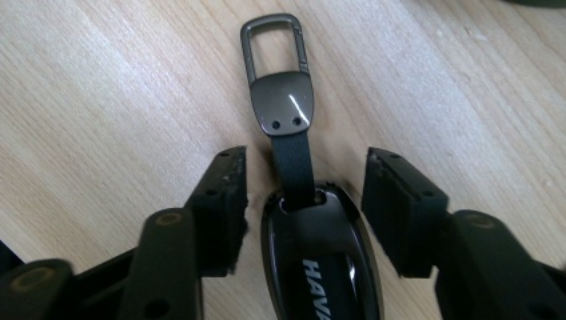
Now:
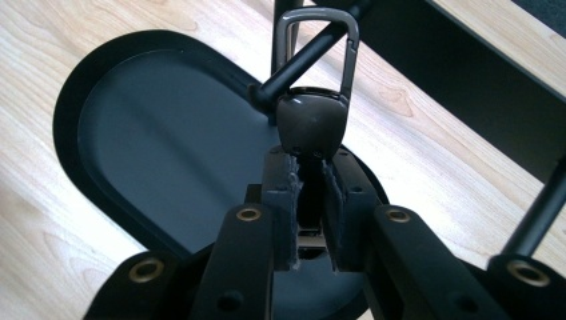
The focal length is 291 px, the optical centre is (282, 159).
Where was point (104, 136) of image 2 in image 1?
out of view
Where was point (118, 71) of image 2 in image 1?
out of view
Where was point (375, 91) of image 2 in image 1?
out of view
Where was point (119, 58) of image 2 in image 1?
out of view
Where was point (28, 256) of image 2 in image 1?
out of view
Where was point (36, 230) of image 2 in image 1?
out of view
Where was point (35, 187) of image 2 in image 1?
out of view
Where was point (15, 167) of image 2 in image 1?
out of view
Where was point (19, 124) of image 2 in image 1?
out of view
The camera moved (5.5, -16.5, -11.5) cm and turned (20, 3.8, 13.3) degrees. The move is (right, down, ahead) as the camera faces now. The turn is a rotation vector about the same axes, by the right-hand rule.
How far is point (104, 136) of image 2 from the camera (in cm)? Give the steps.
Same point in image 1: out of view, so can't triangulate
Estimated depth ≈ 25.1 cm
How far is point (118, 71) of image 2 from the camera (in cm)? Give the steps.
Same point in image 1: out of view, so can't triangulate
Estimated depth ≈ 26.1 cm
